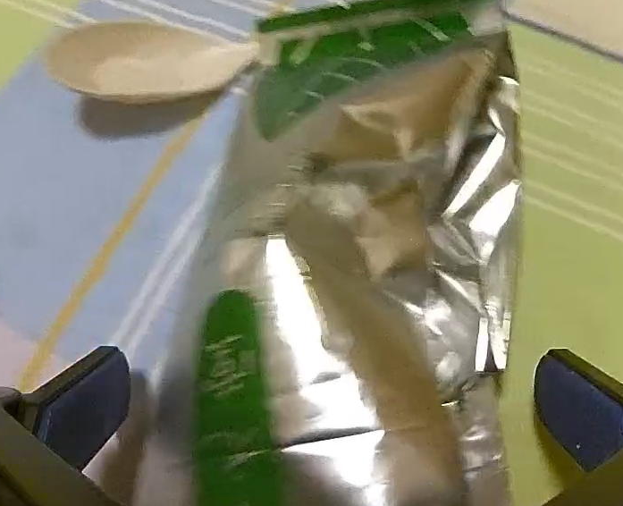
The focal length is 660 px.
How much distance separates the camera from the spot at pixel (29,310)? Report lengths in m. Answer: 0.169 meters
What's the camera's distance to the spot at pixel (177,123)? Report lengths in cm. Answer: 19.7 centimeters
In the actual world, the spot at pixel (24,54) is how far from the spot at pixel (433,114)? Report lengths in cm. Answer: 15.1 centimeters
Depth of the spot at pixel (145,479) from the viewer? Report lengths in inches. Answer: 5.8 inches
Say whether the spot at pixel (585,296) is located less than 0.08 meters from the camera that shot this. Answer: no
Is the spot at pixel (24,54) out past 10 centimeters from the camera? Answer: yes
